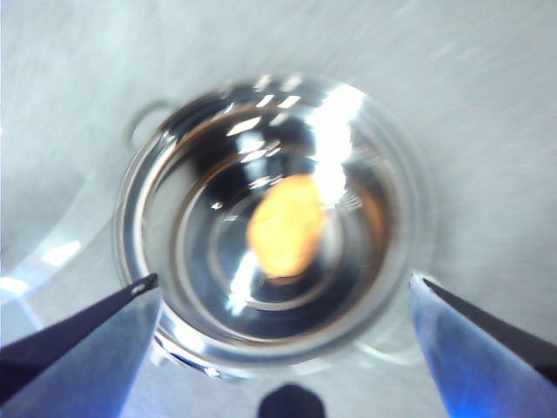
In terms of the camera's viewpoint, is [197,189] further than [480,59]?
No

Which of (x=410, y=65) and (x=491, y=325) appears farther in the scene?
(x=410, y=65)

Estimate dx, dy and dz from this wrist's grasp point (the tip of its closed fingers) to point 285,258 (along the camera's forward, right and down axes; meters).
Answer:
(0.196, 0.000, 0.016)

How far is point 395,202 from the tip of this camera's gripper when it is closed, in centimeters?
20.4

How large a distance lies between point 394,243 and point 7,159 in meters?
0.474

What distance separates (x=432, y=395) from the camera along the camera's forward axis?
0.371 m

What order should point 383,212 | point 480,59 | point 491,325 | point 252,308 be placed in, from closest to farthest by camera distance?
1. point 491,325
2. point 383,212
3. point 252,308
4. point 480,59

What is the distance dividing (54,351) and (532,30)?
615mm

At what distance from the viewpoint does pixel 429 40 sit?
1.671 feet

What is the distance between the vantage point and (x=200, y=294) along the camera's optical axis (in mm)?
363

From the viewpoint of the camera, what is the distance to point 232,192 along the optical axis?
1.327ft

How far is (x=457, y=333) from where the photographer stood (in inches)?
3.79

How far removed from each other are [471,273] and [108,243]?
1.289 feet

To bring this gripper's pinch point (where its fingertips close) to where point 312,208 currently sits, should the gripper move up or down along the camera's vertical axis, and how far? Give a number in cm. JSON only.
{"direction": "up", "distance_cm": 2.5}

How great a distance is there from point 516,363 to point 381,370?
329mm

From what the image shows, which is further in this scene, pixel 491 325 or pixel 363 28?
pixel 363 28

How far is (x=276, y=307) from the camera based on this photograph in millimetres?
368

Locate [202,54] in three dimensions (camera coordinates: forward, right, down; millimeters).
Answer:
(524, -111, -204)

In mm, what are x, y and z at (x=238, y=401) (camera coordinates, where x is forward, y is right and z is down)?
(381, -46, 188)

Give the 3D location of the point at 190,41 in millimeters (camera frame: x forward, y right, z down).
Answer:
(532, -129, -225)

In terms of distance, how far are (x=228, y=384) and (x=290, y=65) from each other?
38.4 cm

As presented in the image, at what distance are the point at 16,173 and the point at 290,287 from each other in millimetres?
368

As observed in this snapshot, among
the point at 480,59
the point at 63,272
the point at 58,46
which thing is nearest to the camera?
the point at 63,272

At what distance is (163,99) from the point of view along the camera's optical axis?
50.3cm

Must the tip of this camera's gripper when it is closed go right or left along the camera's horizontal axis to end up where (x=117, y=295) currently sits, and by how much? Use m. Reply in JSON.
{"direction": "left", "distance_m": 0.045}

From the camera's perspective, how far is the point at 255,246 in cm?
34.1

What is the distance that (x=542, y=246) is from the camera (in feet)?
1.348
